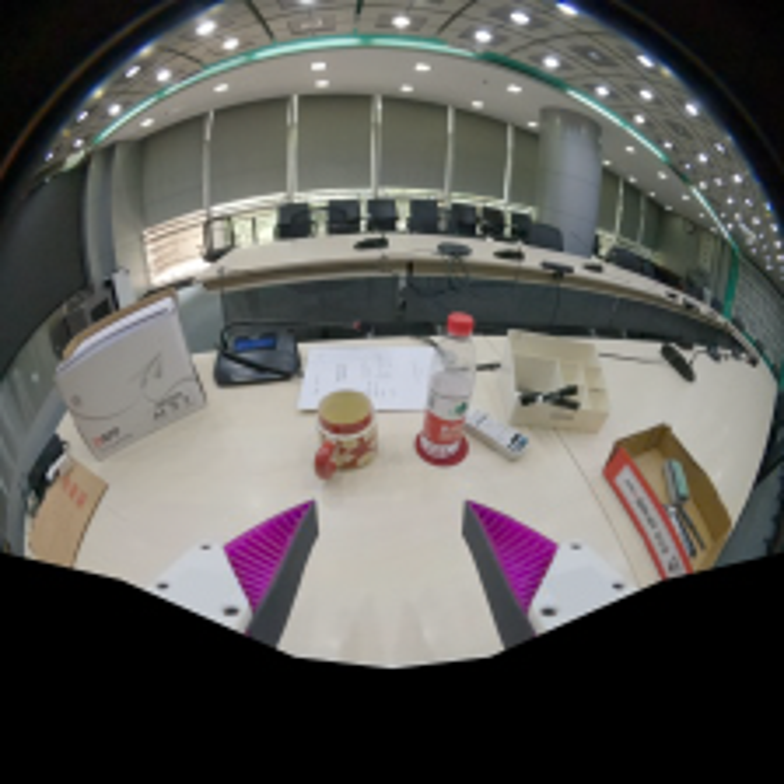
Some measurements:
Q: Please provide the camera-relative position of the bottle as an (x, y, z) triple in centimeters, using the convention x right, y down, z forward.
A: (7.2, 7.2, 44.2)
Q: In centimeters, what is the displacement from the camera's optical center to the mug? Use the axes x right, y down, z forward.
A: (-6.2, 3.8, 41.2)
